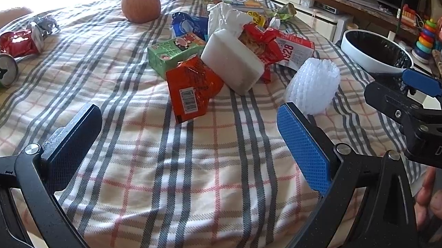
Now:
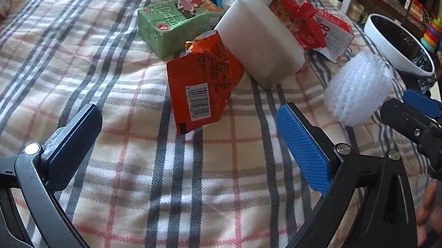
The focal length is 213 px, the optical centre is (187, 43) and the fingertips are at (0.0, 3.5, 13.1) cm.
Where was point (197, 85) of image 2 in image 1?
[186, 88]
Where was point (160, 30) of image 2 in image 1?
[163, 59]
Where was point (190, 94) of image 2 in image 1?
[182, 95]
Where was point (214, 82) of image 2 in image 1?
[197, 86]
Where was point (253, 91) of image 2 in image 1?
[231, 97]
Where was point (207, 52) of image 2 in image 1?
[191, 67]
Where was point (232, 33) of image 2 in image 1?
[211, 57]
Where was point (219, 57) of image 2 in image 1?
[198, 69]
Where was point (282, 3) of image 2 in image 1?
[249, 33]
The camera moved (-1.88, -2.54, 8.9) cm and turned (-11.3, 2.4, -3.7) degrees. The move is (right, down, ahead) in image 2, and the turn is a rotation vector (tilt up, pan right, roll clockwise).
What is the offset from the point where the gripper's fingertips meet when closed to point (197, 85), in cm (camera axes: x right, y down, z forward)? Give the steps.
Match in image 1: (186, 88)
Lens distortion: small
Without the rotation = (186, 88) rotated by (11.3, -2.4, 3.7) degrees = (176, 45)
Shift in y = 45 - 85 = -40 px
Pixels from centre = 45 - 43 = 2 px
Depth = (focal length * move down - pixels from centre * move ahead) / shift = (213 * (-2.54) - 2 * 8.9) / (-40) = (-541.02 - 17.8) / (-40) = -558.82 / (-40) = 14.0 cm
Right of the camera = (x - centre x) * depth / focal length = (197 - 187) * 14.0 / 213 = 0.7 cm
Down from the camera = (y - centre y) * depth / focal length = (85 - 43) * 14.0 / 213 = 2.8 cm
From the fingertips = (right, down, depth) - fingertips = (0.7, 2.8, 14.0) - (0.0, 3.5, 13.1) = (0.7, -0.7, 0.9) cm
Between the fingers? maybe
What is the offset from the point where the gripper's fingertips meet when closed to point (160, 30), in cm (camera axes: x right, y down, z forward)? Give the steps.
Match in image 1: (163, 59)
Lens distortion: small
Without the rotation = (163, 59) rotated by (11.3, -2.4, 3.7) degrees = (154, 15)
Shift in y = 15 - 30 = -15 px
Pixels from centre = 15 - 43 = -28 px
Depth = (focal length * move down - pixels from centre * move ahead) / shift = (213 * (-2.54) - (-28) * 8.9) / (-15) = (-541.02 - (-249.2)) / (-15) = -291.82 / (-15) = 19.5 cm
Right of the camera = (x - centre x) * depth / focal length = (160 - 187) * 19.5 / 213 = -2.5 cm
Down from the camera = (y - centre y) * depth / focal length = (30 - 43) * 19.5 / 213 = -1.2 cm
From the fingertips = (right, down, depth) - fingertips = (-2.5, -1.2, 19.5) - (0.0, 3.5, 13.1) = (-2.5, -4.7, 6.4) cm
Between the fingers? no
